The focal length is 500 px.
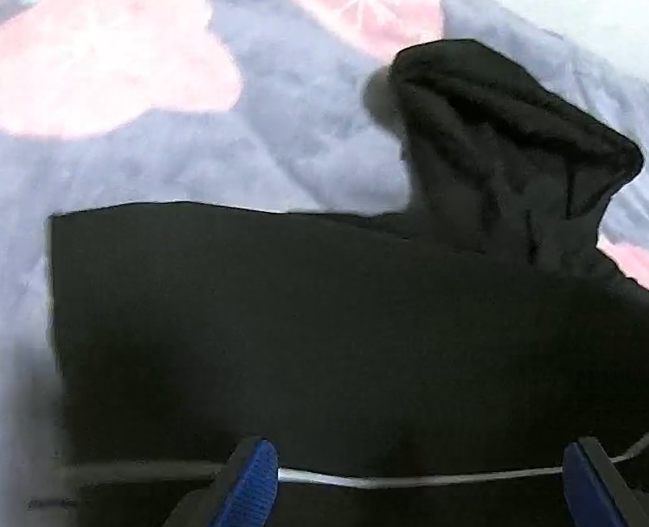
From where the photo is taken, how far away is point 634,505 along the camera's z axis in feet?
0.233

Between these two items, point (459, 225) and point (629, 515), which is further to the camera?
point (459, 225)

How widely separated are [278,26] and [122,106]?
19.2 cm

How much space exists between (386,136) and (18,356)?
0.340 m

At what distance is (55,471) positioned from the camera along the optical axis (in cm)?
20.6

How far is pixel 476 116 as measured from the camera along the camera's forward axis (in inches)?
17.31

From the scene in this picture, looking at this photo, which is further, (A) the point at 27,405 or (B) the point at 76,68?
(B) the point at 76,68

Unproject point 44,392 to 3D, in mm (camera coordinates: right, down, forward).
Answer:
(-150, 61, 226)

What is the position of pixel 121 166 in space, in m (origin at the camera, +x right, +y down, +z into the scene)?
(-0.138, -0.066, 0.310)

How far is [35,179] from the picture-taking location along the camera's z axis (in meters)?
0.282

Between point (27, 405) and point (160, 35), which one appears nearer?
point (27, 405)

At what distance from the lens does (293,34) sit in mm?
453

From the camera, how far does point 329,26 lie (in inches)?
19.05

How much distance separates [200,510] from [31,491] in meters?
0.176

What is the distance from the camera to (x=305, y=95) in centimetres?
41.7

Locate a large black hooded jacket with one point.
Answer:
(371,342)

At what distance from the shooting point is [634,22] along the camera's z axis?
0.676 metres

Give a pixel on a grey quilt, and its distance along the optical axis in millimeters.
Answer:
[32,100], 306 millimeters

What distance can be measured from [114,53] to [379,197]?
251mm
